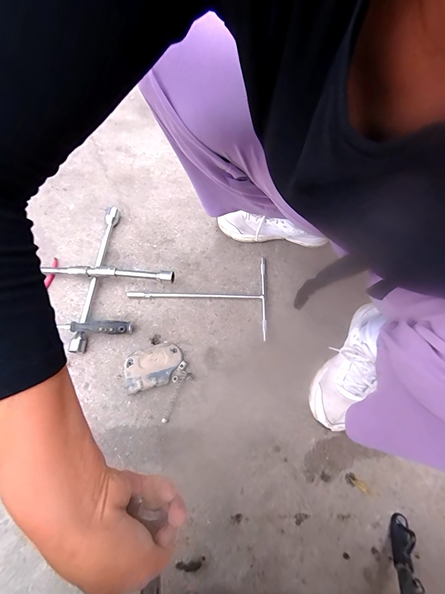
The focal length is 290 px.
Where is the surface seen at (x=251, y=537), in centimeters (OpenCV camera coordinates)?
(4.7, 38.7, 46.6)

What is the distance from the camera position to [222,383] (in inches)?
21.68

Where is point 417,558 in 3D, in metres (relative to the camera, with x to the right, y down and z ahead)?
(0.305, 0.411, 0.453)

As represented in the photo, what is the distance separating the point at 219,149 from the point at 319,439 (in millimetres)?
498

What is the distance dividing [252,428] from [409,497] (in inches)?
11.06

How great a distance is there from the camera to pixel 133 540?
197mm

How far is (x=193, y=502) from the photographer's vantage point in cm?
48.0

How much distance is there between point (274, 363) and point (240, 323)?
10.3 cm

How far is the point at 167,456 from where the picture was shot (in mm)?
505

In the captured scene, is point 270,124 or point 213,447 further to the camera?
point 213,447

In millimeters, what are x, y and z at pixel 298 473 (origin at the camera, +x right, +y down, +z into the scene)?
(130, 305, 499)

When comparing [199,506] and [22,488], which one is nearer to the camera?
[22,488]

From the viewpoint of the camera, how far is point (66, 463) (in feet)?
0.610

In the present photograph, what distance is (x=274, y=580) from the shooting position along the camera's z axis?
447 millimetres

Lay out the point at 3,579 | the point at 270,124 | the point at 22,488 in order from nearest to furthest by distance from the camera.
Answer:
the point at 22,488
the point at 270,124
the point at 3,579

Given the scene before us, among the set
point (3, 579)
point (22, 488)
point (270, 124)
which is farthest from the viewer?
point (3, 579)

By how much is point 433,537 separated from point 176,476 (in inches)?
16.79

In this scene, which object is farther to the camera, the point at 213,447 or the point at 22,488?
the point at 213,447

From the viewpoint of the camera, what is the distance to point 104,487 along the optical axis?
20.2 cm

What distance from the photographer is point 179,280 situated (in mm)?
635

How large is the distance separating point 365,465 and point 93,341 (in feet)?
1.811

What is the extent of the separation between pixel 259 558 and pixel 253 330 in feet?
1.215

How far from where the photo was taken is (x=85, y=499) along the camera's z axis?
188mm
